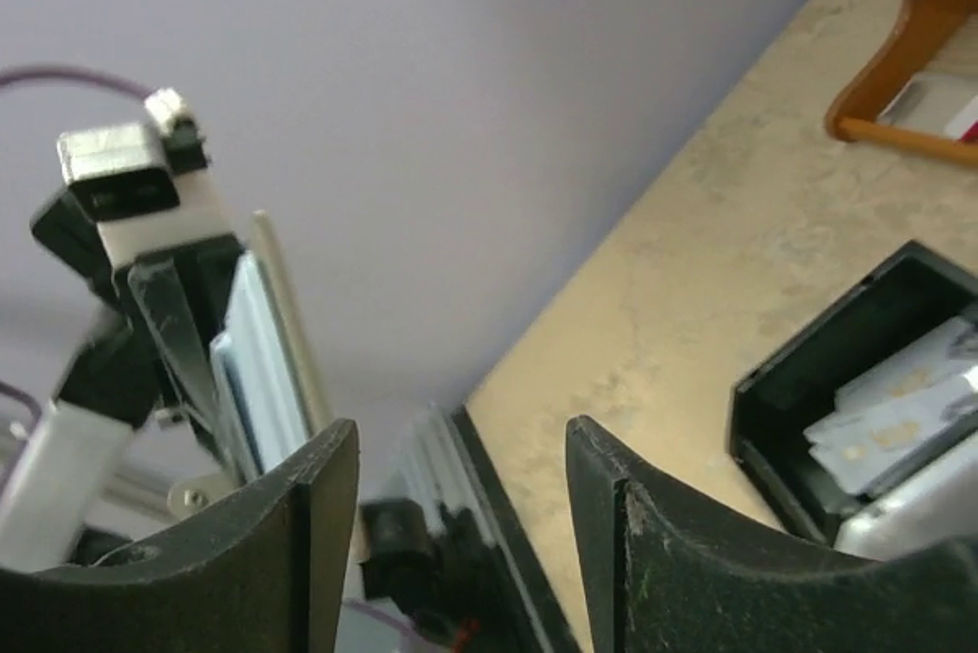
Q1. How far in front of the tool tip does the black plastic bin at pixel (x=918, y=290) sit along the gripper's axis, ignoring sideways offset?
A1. 0.203 m

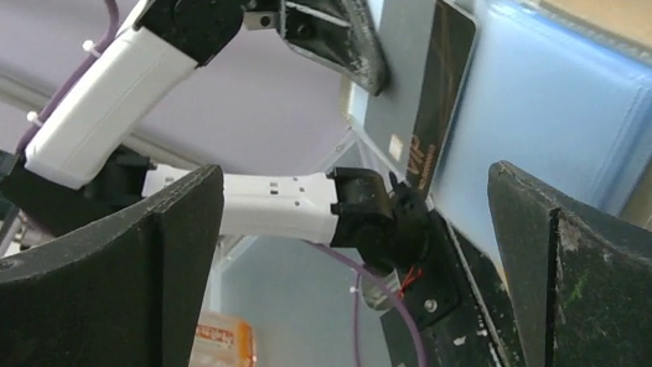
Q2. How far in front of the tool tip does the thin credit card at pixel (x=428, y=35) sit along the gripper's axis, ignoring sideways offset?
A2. 0.056 m

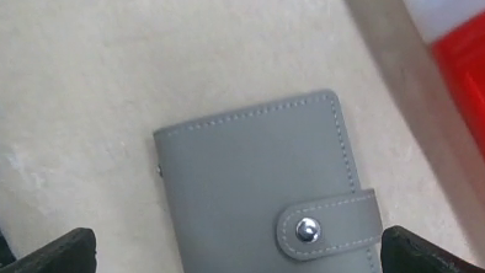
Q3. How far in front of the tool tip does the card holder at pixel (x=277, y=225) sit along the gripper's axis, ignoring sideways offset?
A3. 0.025 m

